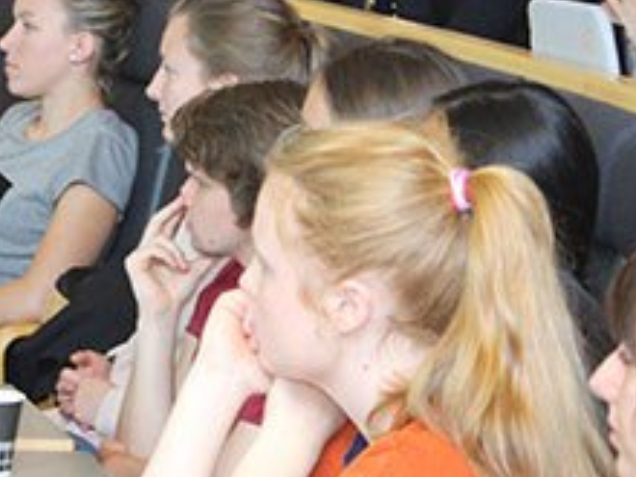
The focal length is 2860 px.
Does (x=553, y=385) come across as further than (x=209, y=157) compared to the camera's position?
No

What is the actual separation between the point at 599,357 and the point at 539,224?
338 millimetres

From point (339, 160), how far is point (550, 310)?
0.71 feet

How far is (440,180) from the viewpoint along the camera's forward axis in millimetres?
2228

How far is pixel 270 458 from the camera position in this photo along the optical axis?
2.34 m

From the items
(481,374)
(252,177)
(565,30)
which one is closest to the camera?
(481,374)

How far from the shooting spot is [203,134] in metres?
3.08

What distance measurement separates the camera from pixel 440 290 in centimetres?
222

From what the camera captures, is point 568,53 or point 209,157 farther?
point 568,53

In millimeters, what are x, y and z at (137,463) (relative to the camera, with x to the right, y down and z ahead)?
(-205, 256, 3269)

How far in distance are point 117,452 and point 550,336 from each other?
4.13ft

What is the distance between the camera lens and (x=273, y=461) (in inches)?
92.1

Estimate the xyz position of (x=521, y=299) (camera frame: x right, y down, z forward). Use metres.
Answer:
(0.15, 0.05, 2.14)

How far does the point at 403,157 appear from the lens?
2.24m

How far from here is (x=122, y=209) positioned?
14.9 feet

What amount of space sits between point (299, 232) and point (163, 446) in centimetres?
36

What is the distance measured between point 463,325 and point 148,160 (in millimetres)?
2478

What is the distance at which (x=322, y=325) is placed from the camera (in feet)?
7.34

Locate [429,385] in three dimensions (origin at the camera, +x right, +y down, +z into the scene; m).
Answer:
(0.08, 0.11, 2.13)

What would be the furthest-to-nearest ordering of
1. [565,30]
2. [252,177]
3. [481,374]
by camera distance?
[565,30] > [252,177] > [481,374]

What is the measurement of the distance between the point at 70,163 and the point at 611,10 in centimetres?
95

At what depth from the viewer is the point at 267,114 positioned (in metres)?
3.09

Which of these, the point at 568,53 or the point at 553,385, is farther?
the point at 568,53
